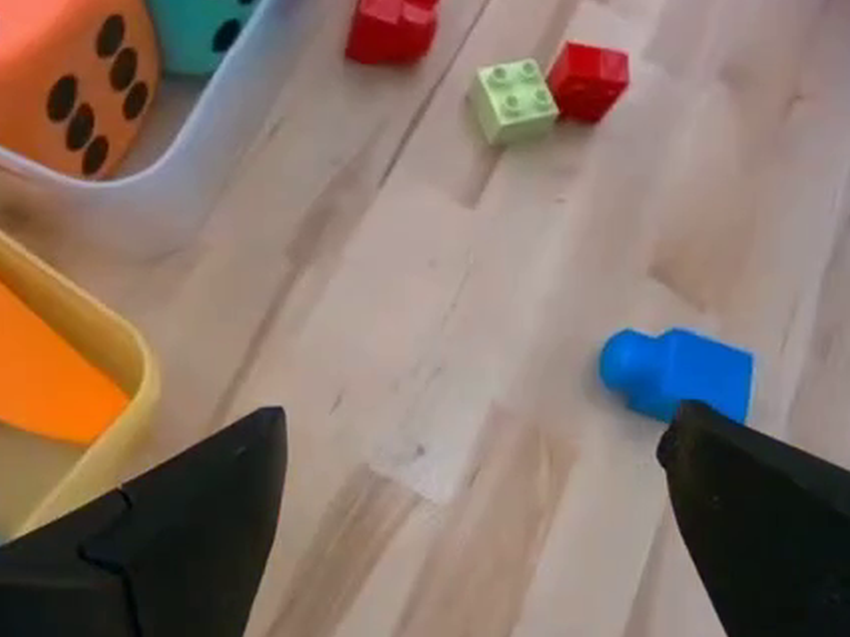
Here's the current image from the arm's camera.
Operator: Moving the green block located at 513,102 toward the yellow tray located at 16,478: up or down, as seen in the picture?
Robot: Down.
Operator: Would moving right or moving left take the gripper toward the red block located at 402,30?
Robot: Left.
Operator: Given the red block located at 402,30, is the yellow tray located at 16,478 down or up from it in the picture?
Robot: Down.
